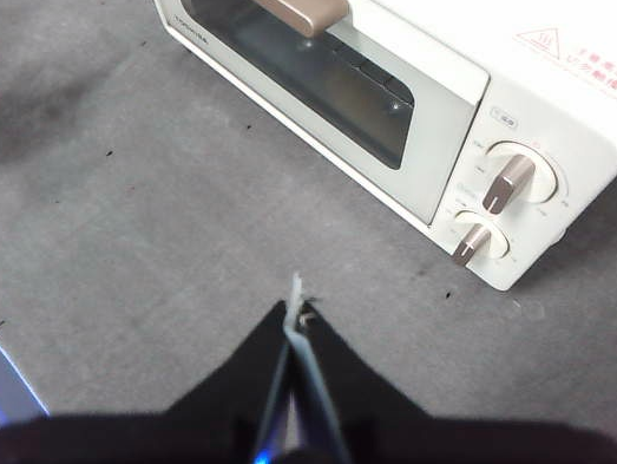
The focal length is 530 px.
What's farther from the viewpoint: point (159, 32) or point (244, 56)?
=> Point (159, 32) is more distant.
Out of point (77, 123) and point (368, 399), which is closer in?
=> I'd say point (368, 399).
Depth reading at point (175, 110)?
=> About 46.6 centimeters from the camera.
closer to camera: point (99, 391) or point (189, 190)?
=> Pretty sure it's point (99, 391).
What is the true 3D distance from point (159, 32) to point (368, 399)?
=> About 49.6 centimeters, straight-line.
